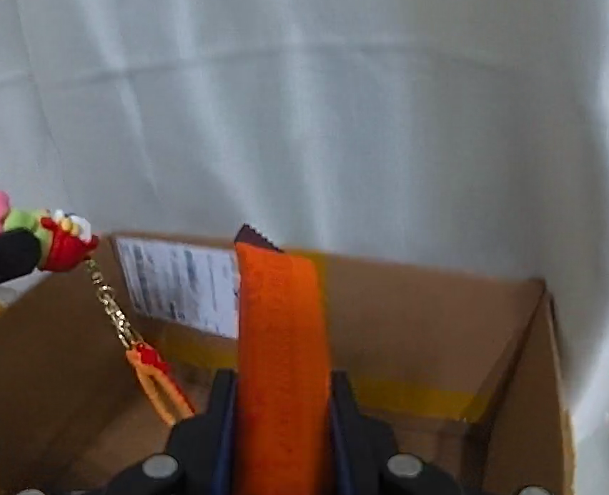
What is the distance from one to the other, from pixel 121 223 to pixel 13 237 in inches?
9.04

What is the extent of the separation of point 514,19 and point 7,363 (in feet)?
1.219

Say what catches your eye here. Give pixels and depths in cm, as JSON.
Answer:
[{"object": "orange snack packet", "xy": [284, 400], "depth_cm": 9.9}]

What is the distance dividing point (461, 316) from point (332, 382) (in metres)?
0.196

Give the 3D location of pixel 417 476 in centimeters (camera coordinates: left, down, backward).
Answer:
(-2.1, 4.1, -7.0)

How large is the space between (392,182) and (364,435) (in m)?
0.217

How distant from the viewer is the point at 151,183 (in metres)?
0.320

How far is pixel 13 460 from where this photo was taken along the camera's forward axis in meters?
0.249

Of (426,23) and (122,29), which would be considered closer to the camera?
(426,23)

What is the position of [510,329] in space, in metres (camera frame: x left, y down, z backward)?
(-0.138, 0.053, -0.266)

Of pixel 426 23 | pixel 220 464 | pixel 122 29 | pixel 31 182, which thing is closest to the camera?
pixel 220 464

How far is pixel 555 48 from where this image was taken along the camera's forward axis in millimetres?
150

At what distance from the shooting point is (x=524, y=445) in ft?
0.673

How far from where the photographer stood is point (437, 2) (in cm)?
21.1

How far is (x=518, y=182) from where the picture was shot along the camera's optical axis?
0.224 m

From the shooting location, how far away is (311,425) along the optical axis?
95 millimetres

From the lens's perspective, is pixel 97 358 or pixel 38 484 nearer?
pixel 38 484

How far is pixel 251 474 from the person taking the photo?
8.3 centimetres
